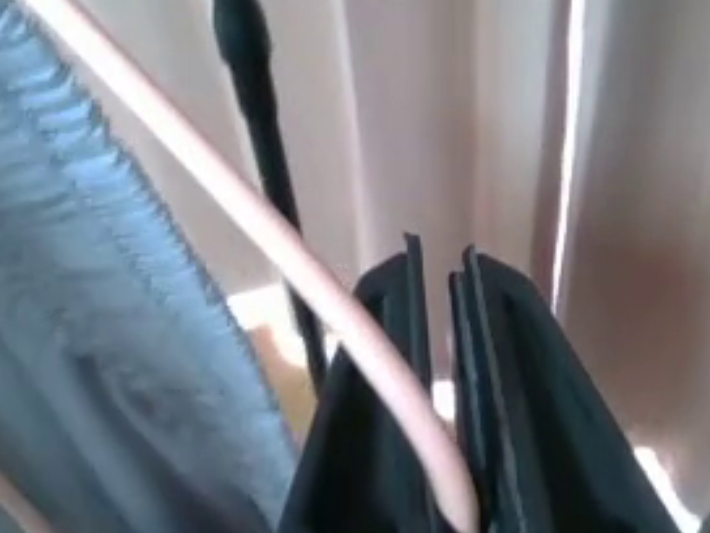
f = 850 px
Range to pixel (502, 137) in inches? No need to be exact. Spell it out.
thirty-two inches

please estimate depth for pixel (580, 6)
Answer in inches. No need to be exact. Spell it out.
twenty-seven inches

So how far is pixel (502, 137) from pixel (580, 6) in inches? No need to be exact. Spell it out.
six inches

Tell me the depth offset from pixel (424, 32) to pixel (518, 202). Answer in inches. No need to be exact. Spell it out.
five inches

Can you tell how far pixel (552, 58) is from the camera in inches? No need to be exact. Spell it out.
twenty-eight inches

Please report the distance between the lens and pixel (280, 6). Answer in inches. No need to be exact. Spell it out.
thirty-two inches

